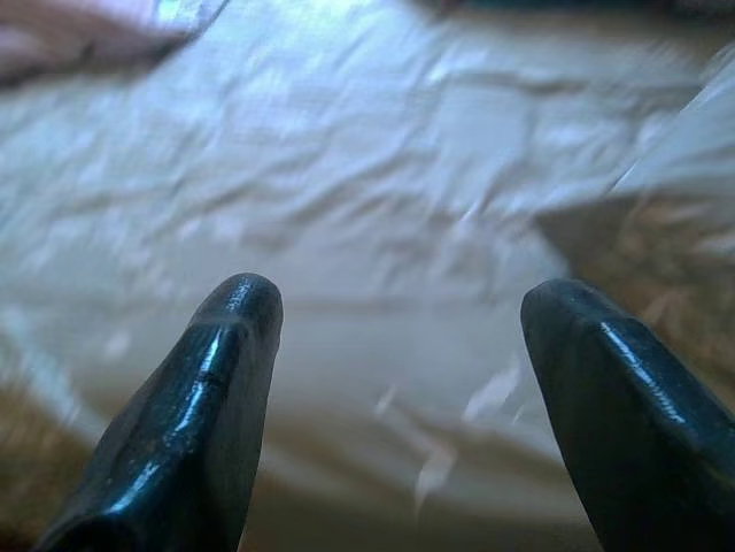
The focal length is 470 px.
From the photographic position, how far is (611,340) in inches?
2.77

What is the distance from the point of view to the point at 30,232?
438 millimetres

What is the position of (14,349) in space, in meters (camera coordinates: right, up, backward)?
(-0.281, -0.056, -0.360)

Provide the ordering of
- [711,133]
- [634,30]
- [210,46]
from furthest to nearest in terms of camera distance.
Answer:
[634,30]
[210,46]
[711,133]

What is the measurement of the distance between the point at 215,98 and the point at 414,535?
1.857 feet

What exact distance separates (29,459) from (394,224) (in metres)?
0.366

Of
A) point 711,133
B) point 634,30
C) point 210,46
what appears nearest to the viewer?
point 711,133

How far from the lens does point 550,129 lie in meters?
0.603

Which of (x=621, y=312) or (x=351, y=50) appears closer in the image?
(x=621, y=312)

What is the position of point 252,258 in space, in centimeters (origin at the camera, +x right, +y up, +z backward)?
(-11.0, 1.8, -43.2)

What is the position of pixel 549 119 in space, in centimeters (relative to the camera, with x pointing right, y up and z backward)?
(24.7, 21.7, -61.9)

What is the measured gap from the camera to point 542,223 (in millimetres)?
397

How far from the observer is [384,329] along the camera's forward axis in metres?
0.387

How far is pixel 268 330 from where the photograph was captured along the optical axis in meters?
0.092

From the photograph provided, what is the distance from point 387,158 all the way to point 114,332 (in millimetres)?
341

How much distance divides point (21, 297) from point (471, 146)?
0.495 m

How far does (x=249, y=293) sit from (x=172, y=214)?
0.419 metres

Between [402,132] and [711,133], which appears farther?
[402,132]

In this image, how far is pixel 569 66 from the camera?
72.4 centimetres

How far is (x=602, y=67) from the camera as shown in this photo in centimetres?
73.0

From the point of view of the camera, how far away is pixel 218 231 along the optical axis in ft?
1.486

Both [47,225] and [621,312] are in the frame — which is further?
[47,225]

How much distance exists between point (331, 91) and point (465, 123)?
193mm
